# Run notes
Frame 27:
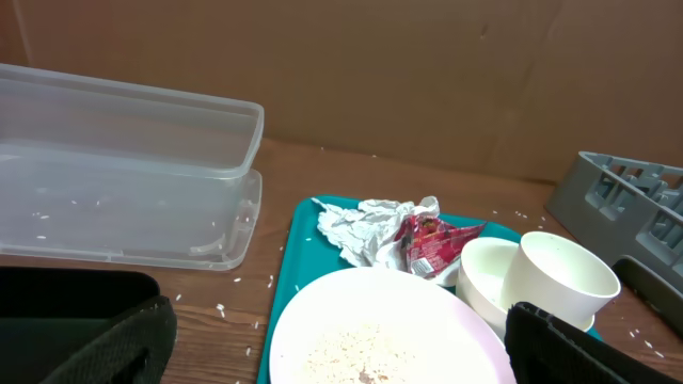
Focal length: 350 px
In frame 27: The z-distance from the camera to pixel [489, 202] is 54.6cm.
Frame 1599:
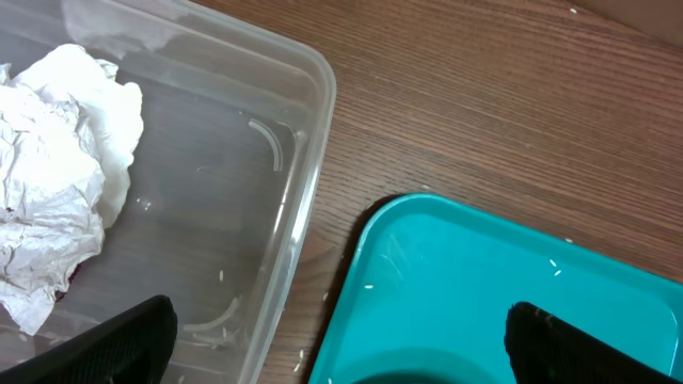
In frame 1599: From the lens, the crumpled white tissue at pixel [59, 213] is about 17.9cm away.
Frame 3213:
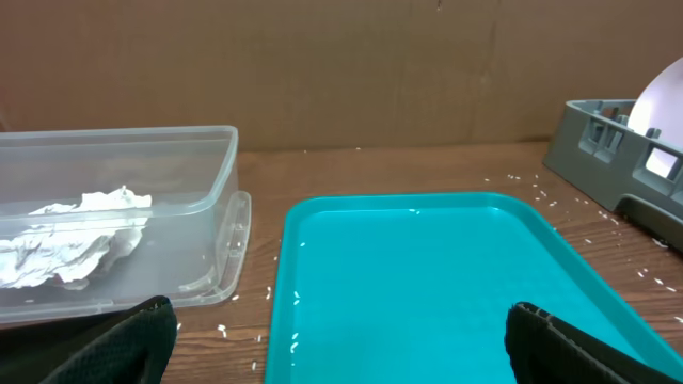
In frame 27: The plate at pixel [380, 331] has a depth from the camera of 28.5cm.
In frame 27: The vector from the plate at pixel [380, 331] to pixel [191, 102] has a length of 32.0cm.
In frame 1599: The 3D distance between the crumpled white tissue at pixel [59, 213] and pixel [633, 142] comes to 41.7cm.
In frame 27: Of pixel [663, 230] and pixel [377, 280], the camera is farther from pixel [663, 230].
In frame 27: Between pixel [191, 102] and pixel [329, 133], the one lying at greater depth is pixel [329, 133].
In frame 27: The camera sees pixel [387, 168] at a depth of 58.4cm.
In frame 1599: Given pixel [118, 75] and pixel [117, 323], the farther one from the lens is pixel [118, 75].
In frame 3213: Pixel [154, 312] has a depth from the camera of 8.5cm.
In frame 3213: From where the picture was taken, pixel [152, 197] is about 44.8cm away.
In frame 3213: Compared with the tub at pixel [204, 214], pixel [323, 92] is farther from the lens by 30.9cm.
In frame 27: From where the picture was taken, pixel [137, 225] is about 30.6cm away.
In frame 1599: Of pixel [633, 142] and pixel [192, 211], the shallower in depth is pixel [192, 211].
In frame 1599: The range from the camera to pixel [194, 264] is 23.4cm.
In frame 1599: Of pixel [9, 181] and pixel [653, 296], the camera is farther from pixel [653, 296].
